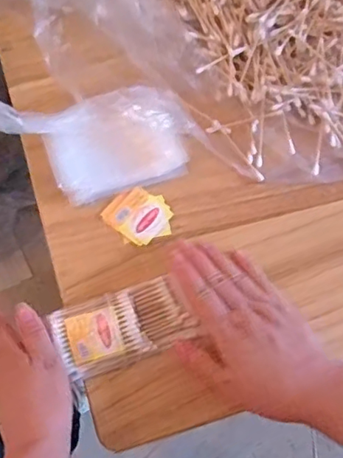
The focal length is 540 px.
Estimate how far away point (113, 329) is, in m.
0.448
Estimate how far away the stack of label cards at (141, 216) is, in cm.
48.7
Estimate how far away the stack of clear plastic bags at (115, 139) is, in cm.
47.2
